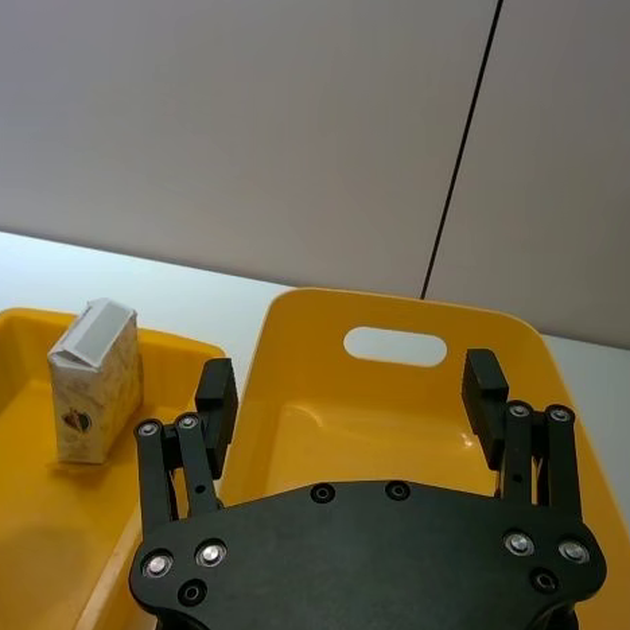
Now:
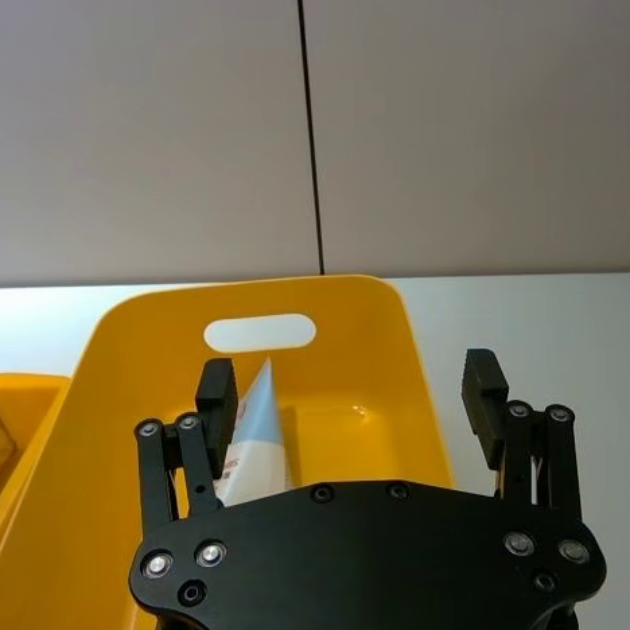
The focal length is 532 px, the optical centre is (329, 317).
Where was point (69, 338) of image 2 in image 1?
[185, 313]
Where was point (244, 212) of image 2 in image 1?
[370, 233]
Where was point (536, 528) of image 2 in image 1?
on the gripper
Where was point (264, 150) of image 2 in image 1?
[408, 182]
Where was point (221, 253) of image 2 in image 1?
[335, 266]
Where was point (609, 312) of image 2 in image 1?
out of view
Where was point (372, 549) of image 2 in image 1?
on the gripper
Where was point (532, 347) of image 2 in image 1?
[617, 416]
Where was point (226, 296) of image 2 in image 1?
[380, 306]
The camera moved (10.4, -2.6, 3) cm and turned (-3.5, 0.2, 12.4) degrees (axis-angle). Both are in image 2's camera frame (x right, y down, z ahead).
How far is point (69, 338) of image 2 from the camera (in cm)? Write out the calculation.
Same point in image 1: (185, 313)
Lens distortion: small
With the camera's turn undone = (185, 313) rotated by (3.5, -0.2, -12.4) degrees = (182, 312)
Parallax in x = 182 - 69 = 113 px
Pixels from centre = 182 - 329 = -147 px
Depth = (focal length × move right - pixels from centre × move ahead) / parallax = (532 × 10.4 - (-147) × 3) / 113 = (5532.8 - (-441)) / 113 = 5973.8 / 113 = 52.9 cm
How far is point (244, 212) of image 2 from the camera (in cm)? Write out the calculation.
Same point in image 1: (370, 233)
Lens distortion: small
With the camera's turn undone = (370, 233) rotated by (3.5, -0.2, -12.4) degrees = (346, 193)
Parallax in x = 346 - 244 = 102 px
Pixels from centre = 346 - 329 = 17 px
Depth = (focal length × move right - pixels from centre × move ahead) / parallax = (532 × 10.4 - 17 × 3) / 102 = (5532.8 - 51) / 102 = 5481.8 / 102 = 53.7 cm
